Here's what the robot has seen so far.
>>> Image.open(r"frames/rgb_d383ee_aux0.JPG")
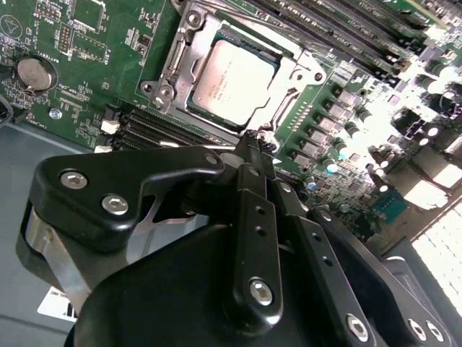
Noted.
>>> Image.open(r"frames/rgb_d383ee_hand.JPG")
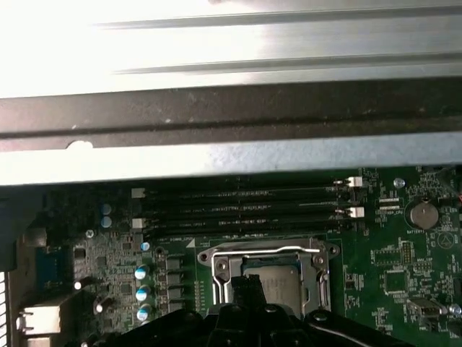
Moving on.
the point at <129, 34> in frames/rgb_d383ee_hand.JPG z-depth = 233 millimeters
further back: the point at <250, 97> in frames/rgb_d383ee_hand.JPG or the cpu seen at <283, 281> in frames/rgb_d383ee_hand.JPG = the cpu seen at <283, 281> in frames/rgb_d383ee_hand.JPG
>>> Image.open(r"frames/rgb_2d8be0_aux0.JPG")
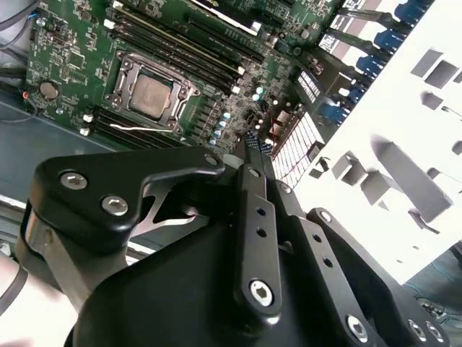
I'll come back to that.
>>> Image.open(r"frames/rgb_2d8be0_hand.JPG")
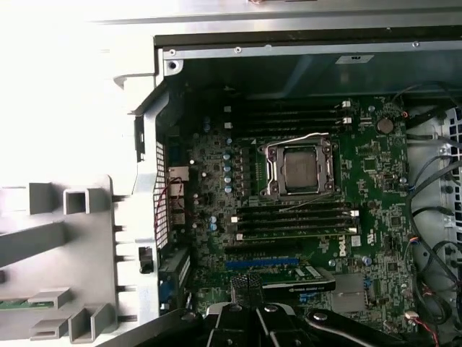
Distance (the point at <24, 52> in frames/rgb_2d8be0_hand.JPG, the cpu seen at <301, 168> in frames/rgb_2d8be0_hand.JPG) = 400 millimeters
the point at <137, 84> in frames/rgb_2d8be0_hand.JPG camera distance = 217 millimeters
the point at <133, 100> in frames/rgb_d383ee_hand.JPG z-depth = 59 millimeters
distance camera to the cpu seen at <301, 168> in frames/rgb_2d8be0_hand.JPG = 357 millimeters
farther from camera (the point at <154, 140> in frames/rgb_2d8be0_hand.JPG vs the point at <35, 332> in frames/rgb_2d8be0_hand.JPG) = the point at <35, 332> in frames/rgb_2d8be0_hand.JPG
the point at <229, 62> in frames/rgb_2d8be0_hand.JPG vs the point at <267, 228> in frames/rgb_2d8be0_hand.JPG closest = the point at <229, 62> in frames/rgb_2d8be0_hand.JPG
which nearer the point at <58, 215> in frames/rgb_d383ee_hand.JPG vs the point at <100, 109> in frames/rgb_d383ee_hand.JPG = the point at <100, 109> in frames/rgb_d383ee_hand.JPG
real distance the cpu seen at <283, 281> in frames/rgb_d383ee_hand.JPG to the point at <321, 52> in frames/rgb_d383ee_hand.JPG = 183 millimeters
